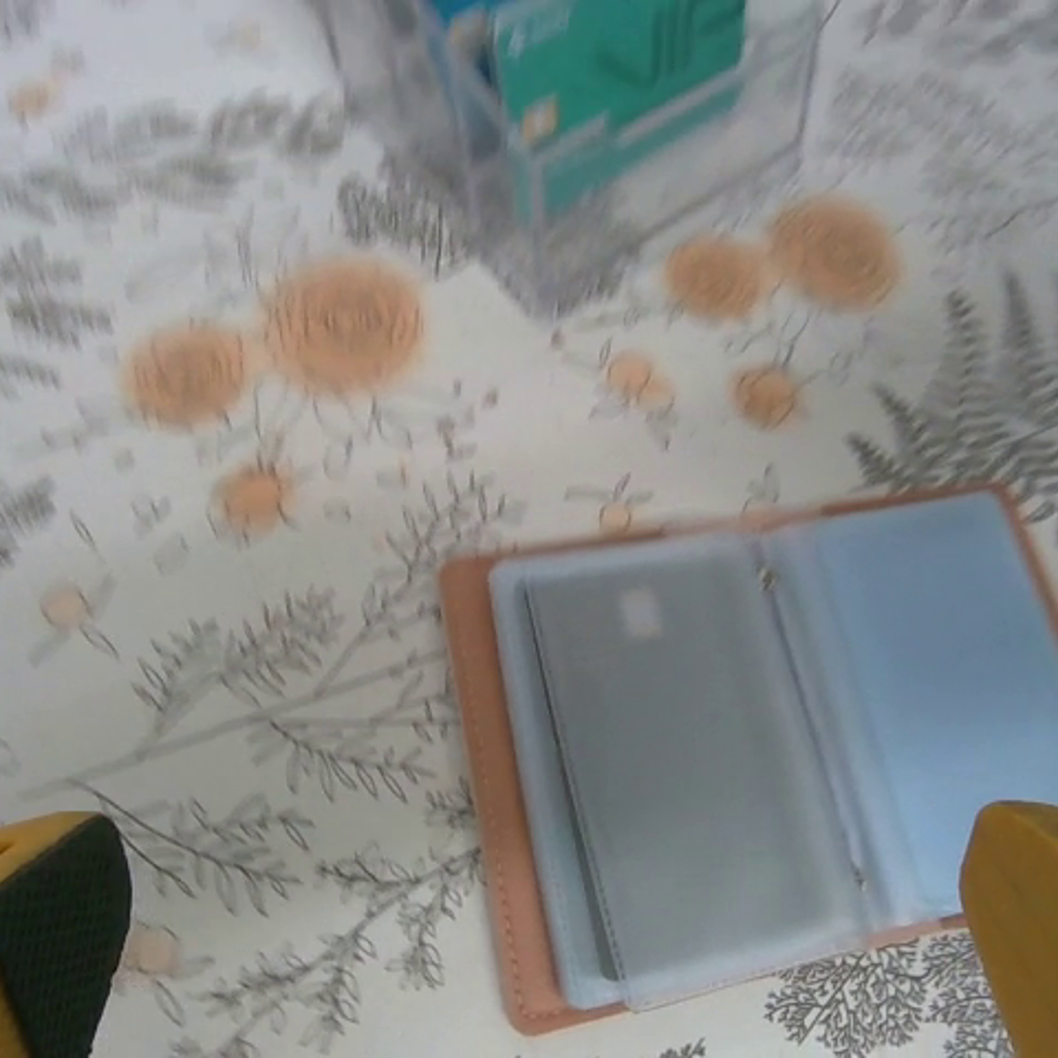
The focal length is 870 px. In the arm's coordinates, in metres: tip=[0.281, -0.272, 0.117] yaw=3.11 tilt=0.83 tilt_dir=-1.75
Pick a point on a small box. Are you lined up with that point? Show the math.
Small box: pixel (600, 113)
Spot straight below the gripper: (475, 863)
Offset right in the image ~ 0.031 m
Offset up in the image ~ 0.189 m
Image right, in the arm's axes = (cos(yaw), sin(yaw)) = (cos(3.11), sin(3.11)) = (-1.000, 0.032)
Image up, in the arm's axes = (-sin(yaw), cos(yaw)) = (-0.032, -1.000)
Move = offset right * image right + offset up * image up = 0.031 * (-1.000, 0.032) + 0.189 * (-0.032, -1.000) = (-0.037, -0.188) m
New position = tip + move = (0.281, -0.272) + (-0.037, -0.188) = (0.244, -0.460) m
Distance to move = sqrt((-0.037)**2 + (-0.188)**2) = 0.192 m
Lined up (within 0.02 m)? 0.192 >= 0.02, so no
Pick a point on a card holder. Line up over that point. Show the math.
Card holder: pixel (931, 662)
Spot straight below the gripper: (475, 863)
Offset right in the image ~ 0.114 m
Offset up in the image ~ 0.045 m
Image right, in the arm's axes = (cos(yaw), sin(yaw)) = (cos(3.11), sin(3.11)) = (-1.000, 0.032)
Image up, in the arm's axes = (-sin(yaw), cos(yaw)) = (-0.032, -1.000)
Move = offset right * image right + offset up * image up = 0.114 * (-1.000, 0.032) + 0.045 * (-0.032, -1.000) = (-0.115, -0.041) m
New position = tip + move = (0.281, -0.272) + (-0.115, -0.041) = (0.166, -0.313) m
Distance to move = sqrt((-0.115)**2 + (-0.041)**2) = 0.122 m
Lined up before the move (within 0.02 m)? 0.122 >= 0.02, so no
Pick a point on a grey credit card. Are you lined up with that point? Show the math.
Grey credit card: pixel (677, 748)
Spot straight below the gripper: (475, 863)
Offset right in the image ~ 0.045 m
Offset up in the image ~ 0.023 m
Image right, in the arm's axes = (cos(yaw), sin(yaw)) = (cos(3.11), sin(3.11)) = (-1.000, 0.032)
Image up, in the arm's axes = (-sin(yaw), cos(yaw)) = (-0.032, -1.000)
Move = offset right * image right + offset up * image up = 0.045 * (-1.000, 0.032) + 0.023 * (-0.032, -1.000) = (-0.046, -0.022) m
New position = tip + move = (0.281, -0.272) + (-0.046, -0.022) = (0.235, -0.294) m
Distance to move = sqrt((-0.046)**2 + (-0.022)**2) = 0.051 m
Lined up (within 0.02 m)? 0.051 >= 0.02, so no
